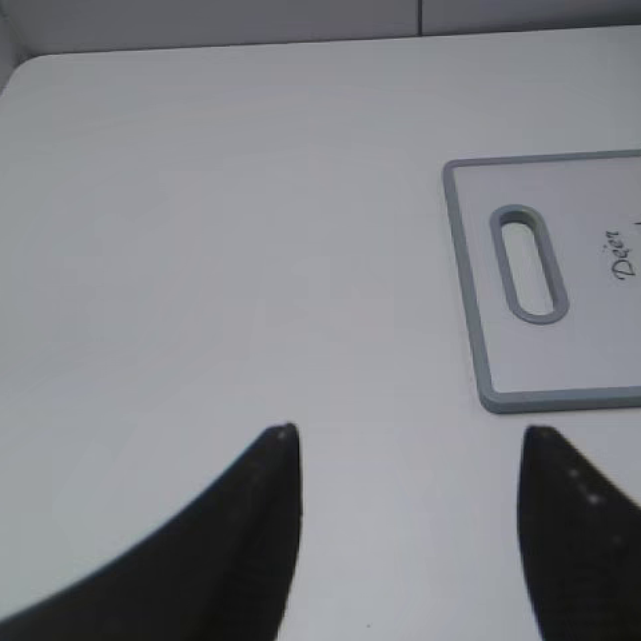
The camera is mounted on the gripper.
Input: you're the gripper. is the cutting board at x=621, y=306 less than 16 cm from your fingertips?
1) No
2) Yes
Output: 1)
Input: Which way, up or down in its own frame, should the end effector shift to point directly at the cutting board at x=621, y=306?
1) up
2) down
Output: 2)
